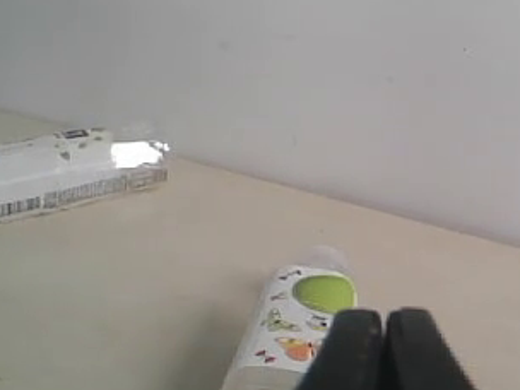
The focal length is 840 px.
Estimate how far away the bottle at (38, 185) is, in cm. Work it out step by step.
Physical span: about 6.1 cm
Opposite edges: (28, 140), (44, 212)
Span in the image = sqrt((44 - 28)^2 + (212 - 140)^2) = 74 px
Depth = focal length * physical span / span in the image = 840 * 6.1 / 74 = 69.2 cm
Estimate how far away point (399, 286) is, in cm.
64.9
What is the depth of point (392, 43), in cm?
71.8
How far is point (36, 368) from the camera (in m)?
0.52
